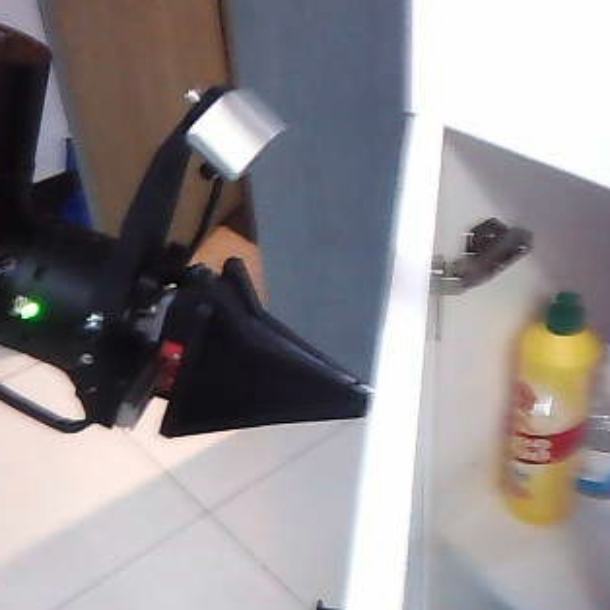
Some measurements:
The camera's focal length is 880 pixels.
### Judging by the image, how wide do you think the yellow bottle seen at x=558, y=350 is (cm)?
approx. 6 cm

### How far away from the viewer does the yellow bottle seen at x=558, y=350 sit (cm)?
approx. 68 cm

